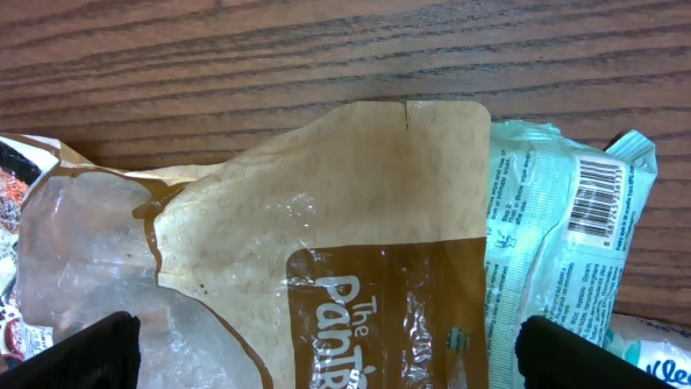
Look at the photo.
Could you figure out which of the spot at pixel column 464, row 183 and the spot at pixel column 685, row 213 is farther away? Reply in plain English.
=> Depth comparison of the spot at pixel column 464, row 183 and the spot at pixel column 685, row 213: the farther is the spot at pixel column 685, row 213.
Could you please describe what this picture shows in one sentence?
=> A brown paper bag with a clear window lies on a wood-grain surface between other packages, including a mint-coloured wrapper on the right, with two black gripper tips at the bottom edge.
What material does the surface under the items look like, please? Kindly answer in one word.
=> Wood
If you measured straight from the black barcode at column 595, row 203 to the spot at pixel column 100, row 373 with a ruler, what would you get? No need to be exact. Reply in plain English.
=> The estimated distance from the spot at pixel column 100, row 373 to the black barcode at column 595, row 203 is 14 centimeters.
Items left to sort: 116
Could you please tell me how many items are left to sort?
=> There are 116 items left to sort.
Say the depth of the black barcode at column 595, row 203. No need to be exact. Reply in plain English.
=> The black barcode at column 595, row 203 lies at roughly 12 centimeters from the camera.
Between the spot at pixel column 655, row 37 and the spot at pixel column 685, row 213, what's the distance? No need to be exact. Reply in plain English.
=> As the crow flies, the spot at pixel column 655, row 37 to the spot at pixel column 685, row 213 is 6 centimeters.
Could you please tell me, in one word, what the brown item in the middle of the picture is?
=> Bag
